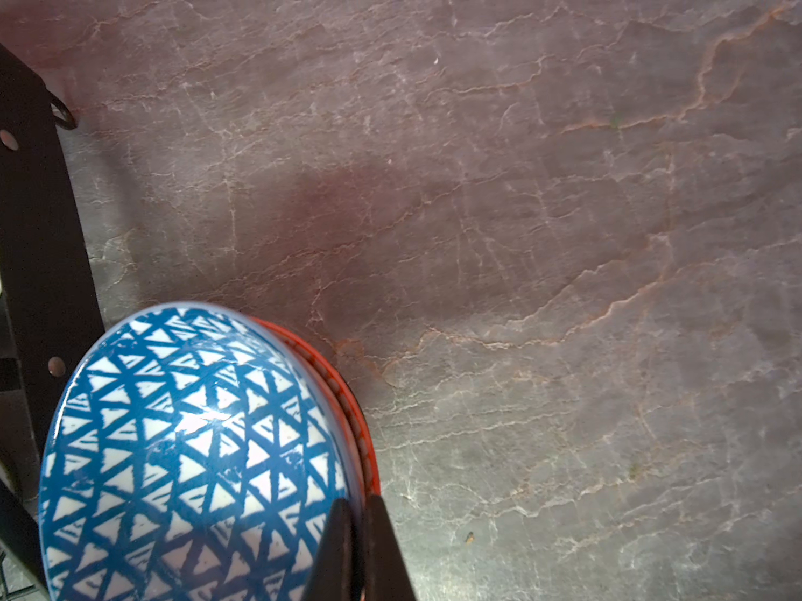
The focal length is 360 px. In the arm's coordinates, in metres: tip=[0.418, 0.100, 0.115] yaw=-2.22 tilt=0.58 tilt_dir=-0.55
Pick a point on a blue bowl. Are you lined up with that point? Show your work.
Blue bowl: pixel (194, 472)
Spot straight below the gripper: (360, 436)
Offset right in the image: about -0.065 m
Offset up in the image: about -0.003 m
Image right, in the arm's axes = (cos(yaw), sin(yaw)) = (cos(-2.22), sin(-2.22)) = (-0.605, -0.797)
Image up, in the arm's axes = (-sin(yaw), cos(yaw)) = (0.797, -0.605)
Move = offset right * image right + offset up * image up = -0.065 * (-0.605, -0.797) + (-0.003) * (0.797, -0.605) = (0.037, 0.054) m
Goal = tip + move = (0.418, 0.100) + (0.037, 0.054) = (0.455, 0.154) m
Distance to move = sqrt(0.037^2 + 0.054^2) = 0.065 m
Lined up (within 0.02 m)? 0.065 >= 0.02, so no
